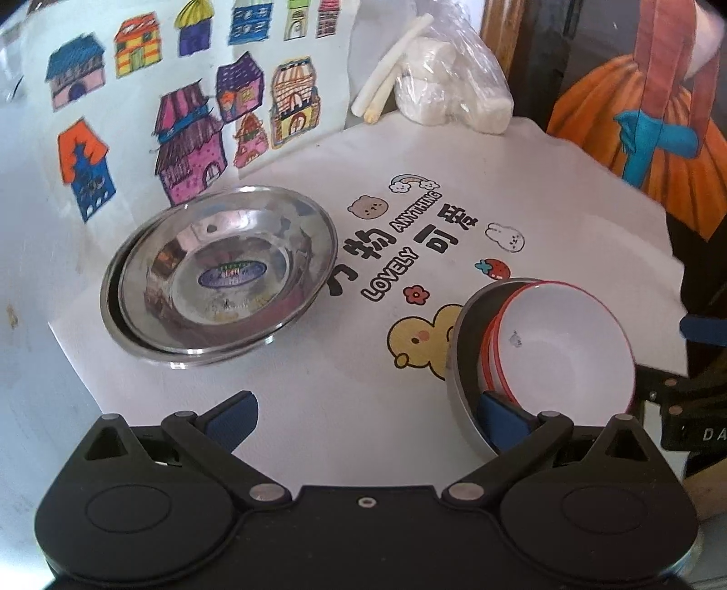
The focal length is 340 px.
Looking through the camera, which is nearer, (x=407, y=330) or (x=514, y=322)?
(x=514, y=322)

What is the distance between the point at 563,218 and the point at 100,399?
47.2cm

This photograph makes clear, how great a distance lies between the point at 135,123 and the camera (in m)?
0.19

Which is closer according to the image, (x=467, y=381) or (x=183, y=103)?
(x=467, y=381)

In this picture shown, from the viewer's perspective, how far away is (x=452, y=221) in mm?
307

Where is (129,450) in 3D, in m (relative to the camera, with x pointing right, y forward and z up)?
(-0.059, 0.064, -0.034)

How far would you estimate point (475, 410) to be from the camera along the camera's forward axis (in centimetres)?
13.7

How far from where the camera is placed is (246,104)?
27.7cm

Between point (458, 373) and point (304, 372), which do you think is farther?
point (304, 372)

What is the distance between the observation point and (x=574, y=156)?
19.05 inches

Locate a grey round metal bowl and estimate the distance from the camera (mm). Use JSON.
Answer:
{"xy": [458, 362], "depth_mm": 153}

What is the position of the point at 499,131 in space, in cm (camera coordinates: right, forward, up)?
(22.0, 47.3, 30.0)

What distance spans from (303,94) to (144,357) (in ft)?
1.09

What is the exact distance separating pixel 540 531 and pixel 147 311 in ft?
0.74

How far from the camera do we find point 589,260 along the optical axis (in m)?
0.30

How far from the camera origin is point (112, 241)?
228 millimetres

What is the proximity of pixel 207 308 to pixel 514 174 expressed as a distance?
0.40m

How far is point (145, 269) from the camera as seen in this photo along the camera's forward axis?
0.21 metres
